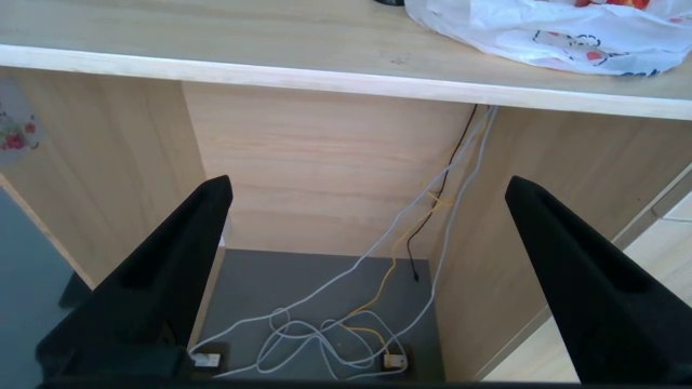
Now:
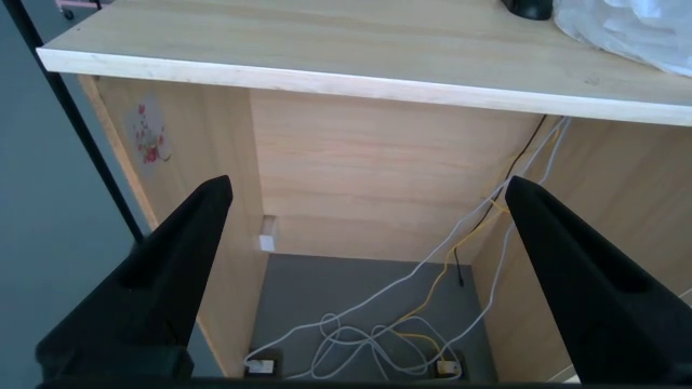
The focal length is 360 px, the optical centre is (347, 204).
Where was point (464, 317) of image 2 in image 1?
[415, 311]
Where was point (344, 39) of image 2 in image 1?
[144, 21]
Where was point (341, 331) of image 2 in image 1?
[290, 325]
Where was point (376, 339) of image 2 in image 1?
[324, 333]
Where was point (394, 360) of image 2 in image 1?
[340, 353]
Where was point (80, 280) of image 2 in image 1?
[33, 275]
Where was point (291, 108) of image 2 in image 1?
[224, 102]
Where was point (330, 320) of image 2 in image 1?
[277, 313]
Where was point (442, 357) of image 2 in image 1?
[388, 350]
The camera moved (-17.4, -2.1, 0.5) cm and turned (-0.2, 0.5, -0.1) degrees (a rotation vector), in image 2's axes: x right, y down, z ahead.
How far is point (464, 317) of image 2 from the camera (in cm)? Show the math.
Same point in image 1: (415, 311)
Lens distortion: small
Without the rotation = (415, 311) rotated by (0.2, -0.5, 0.1) degrees = (411, 310)
Shift in x = 411 - 464 = -53 px
Pixels from centre = 411 - 347 = 64 px
Depth = (focal length · move right - pixels from centre · move ahead) / shift = (360 · (-17.4) - 64 · 0.5) / (-53) = (-6264 - 32) / (-53) = -6296 / (-53) = 118.8 cm
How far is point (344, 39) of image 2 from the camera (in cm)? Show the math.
Same point in image 1: (144, 21)
Lens distortion: small
Without the rotation = (144, 21) rotated by (0.2, -0.5, 0.1) degrees = (140, 18)
Shift in x = 140 - 344 = -204 px
Pixels from centre = 140 - 347 = -207 px
Depth = (focal length · move right - pixels from centre · move ahead) / shift = (360 · (-17.4) - (-207) · 0.5) / (-204) = (-6264 - (-103.5)) / (-204) = -6160.5 / (-204) = 30.2 cm
